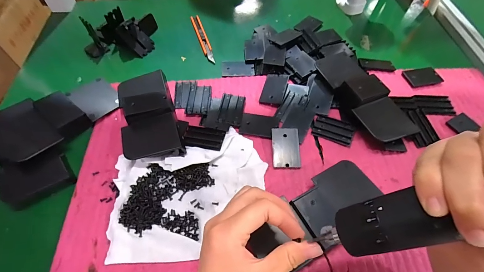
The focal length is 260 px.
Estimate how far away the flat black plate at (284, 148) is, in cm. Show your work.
Opposite edges: (286, 128), (286, 168)
Actual size across the line of sight ~ 5.4 cm
Size in pixels = 168 - 128 = 40 px
Depth = focal length * actual size / size in pixels = 260 * 5.4 / 40 = 35.1 cm
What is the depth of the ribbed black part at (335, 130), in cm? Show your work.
Opposite edges: (311, 123), (353, 137)
Actual size across the line of sight ~ 6.2 cm
Size in pixels = sqrt((353 - 311)**2 + (137 - 123)**2) = 44 px
Depth = focal length * actual size / size in pixels = 260 * 6.2 / 44 = 36.6 cm
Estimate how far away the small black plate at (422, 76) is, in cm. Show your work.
Opposite edges: (401, 73), (443, 81)
Actual size across the line of sight ~ 7.0 cm
Size in pixels = sqrt((443 - 401)**2 + (81 - 73)**2) = 43 px
Depth = focal length * actual size / size in pixels = 260 * 7.0 / 43 = 42.3 cm
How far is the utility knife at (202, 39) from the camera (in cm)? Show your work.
Opposite edges: (194, 16), (214, 64)
Actual size across the line of sight ~ 9.8 cm
Size in pixels = sqrt((214 - 194)**2 + (64 - 16)**2) = 52 px
Depth = focal length * actual size / size in pixels = 260 * 9.8 / 52 = 49.0 cm
